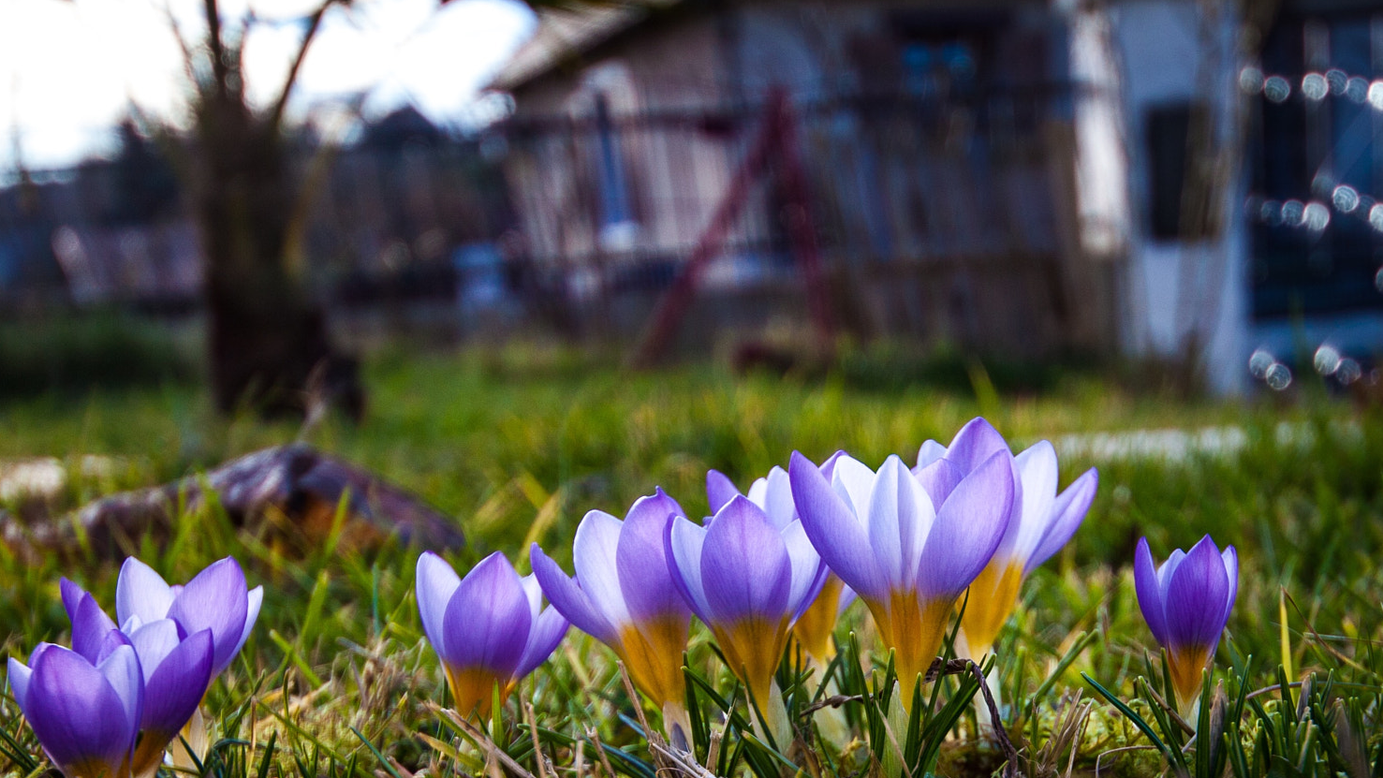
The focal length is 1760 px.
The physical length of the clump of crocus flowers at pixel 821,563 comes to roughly 17 centimetres.
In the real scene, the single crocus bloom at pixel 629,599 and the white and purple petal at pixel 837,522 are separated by 6 centimetres, point to point.
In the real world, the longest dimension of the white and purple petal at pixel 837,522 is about 4 centimetres.
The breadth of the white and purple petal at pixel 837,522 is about 2 centimetres.
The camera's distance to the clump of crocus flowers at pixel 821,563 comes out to 46 centimetres.
